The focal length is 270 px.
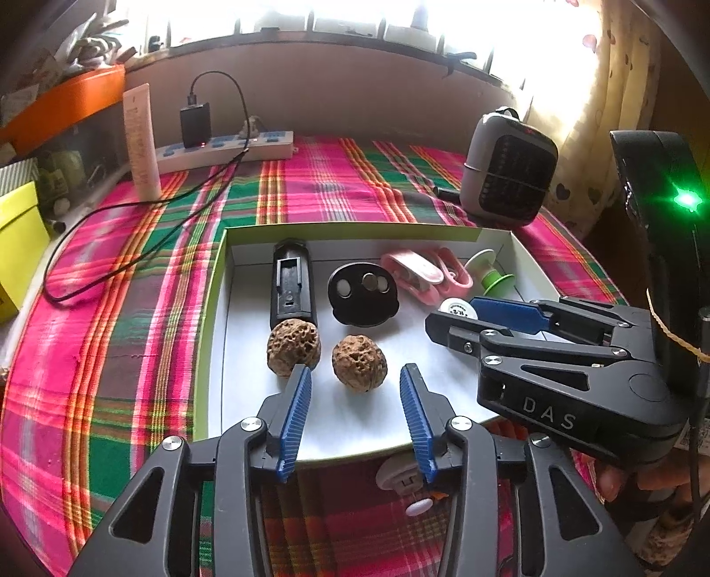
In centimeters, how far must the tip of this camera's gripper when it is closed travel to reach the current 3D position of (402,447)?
4.5

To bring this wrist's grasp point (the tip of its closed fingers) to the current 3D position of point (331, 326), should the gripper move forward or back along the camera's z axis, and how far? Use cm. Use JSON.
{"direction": "forward", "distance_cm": 3.8}

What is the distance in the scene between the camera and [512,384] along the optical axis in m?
0.07

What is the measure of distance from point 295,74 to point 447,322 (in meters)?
0.51

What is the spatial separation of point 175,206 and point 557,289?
42.3 centimetres

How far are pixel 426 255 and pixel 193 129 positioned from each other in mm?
372

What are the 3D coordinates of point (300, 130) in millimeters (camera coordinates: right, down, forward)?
(-105, -333, 451)

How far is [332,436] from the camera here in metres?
0.12

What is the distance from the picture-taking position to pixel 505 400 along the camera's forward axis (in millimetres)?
78

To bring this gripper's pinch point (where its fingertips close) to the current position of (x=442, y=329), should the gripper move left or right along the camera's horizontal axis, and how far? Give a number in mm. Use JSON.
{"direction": "right", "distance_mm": 50}

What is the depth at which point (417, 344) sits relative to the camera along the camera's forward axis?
0.551ft

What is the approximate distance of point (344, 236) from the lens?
19.3 cm

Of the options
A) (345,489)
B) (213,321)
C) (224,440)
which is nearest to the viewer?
(224,440)

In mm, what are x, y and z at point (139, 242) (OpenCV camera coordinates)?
(-206, -57, 198)

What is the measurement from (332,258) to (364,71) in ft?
1.49

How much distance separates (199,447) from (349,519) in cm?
7.9

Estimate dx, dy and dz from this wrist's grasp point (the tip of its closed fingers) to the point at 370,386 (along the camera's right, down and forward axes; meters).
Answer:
(0.008, 0.007, -0.002)

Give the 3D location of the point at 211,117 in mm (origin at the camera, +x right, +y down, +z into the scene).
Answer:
(-269, -347, 378)

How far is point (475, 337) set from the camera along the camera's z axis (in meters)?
0.12

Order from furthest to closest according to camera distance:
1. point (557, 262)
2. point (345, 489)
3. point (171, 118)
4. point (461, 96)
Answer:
point (461, 96) → point (171, 118) → point (557, 262) → point (345, 489)

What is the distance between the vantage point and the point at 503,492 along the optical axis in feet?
0.36

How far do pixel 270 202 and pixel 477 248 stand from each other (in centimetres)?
20.4

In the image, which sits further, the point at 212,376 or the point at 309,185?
the point at 309,185

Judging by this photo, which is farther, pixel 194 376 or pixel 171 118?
pixel 171 118

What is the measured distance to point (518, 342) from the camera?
95 millimetres

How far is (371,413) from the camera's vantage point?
5.31 inches

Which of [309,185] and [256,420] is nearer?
[256,420]
